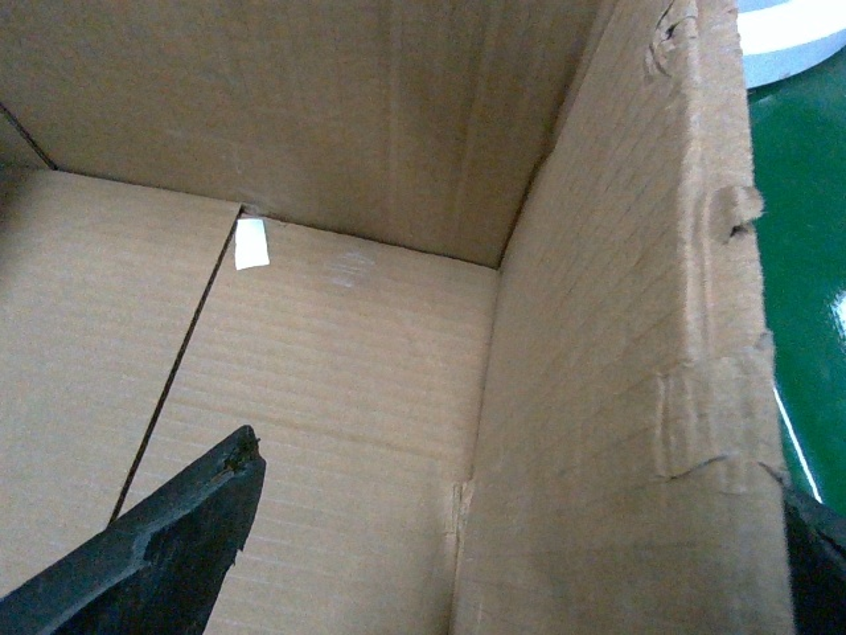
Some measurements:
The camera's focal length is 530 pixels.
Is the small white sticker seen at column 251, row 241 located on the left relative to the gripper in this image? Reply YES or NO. YES
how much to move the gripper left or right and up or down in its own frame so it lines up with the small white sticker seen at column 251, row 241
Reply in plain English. The alignment correction needed for the small white sticker seen at column 251, row 241 in the tool frame is 10.8 cm to the left and 3.3 cm down.
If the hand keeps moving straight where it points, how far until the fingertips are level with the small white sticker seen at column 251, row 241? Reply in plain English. For the fingertips to be even with the small white sticker seen at column 251, row 241, the arm must advance 19.1 cm.
